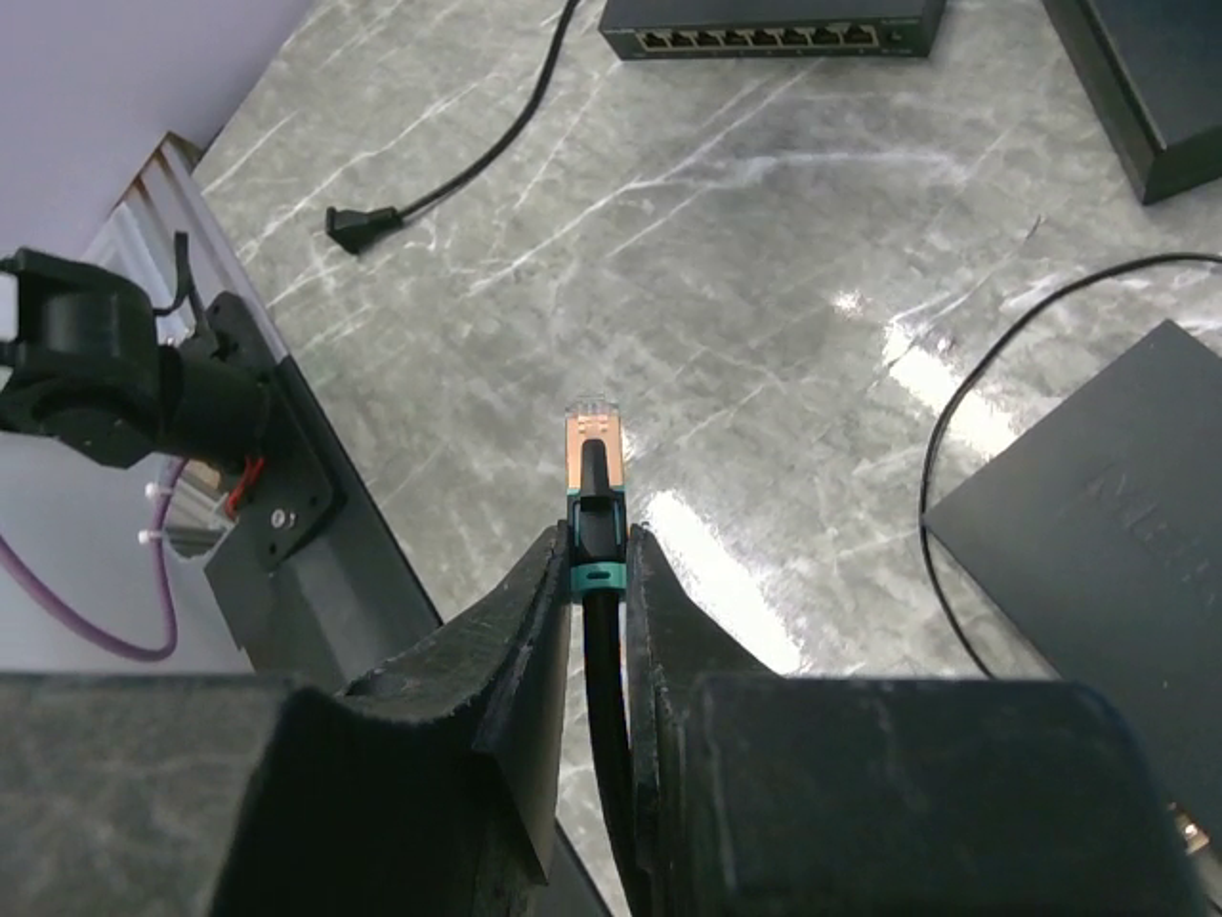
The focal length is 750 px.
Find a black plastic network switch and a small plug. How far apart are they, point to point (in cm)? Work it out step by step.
Black plastic network switch: pixel (646, 29), depth ~ 35.9 cm
Small plug: pixel (354, 230), depth ~ 44.3 cm
Difference in the image plane ~ 18.5 cm
Depth difference = 44.3 - 35.9 = 8.4 cm
Distance = sqrt(difference in the image plane**2 + depth difference**2) = sqrt(18.5**2 + 8.4**2) = 20.3 cm
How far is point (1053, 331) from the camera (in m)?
0.272
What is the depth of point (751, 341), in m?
0.328
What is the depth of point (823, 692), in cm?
3.4
